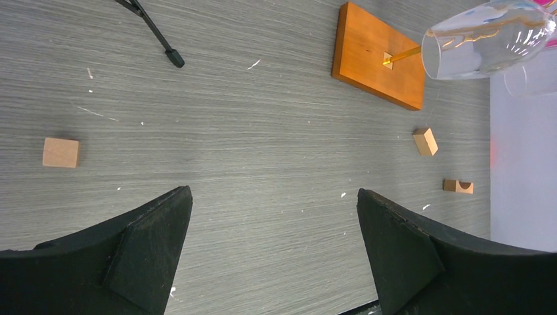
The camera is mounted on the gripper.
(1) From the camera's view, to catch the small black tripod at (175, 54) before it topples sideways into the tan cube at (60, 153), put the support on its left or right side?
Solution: left
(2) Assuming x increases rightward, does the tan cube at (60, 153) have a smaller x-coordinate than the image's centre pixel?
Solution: yes
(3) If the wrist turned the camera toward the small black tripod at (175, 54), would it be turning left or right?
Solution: left
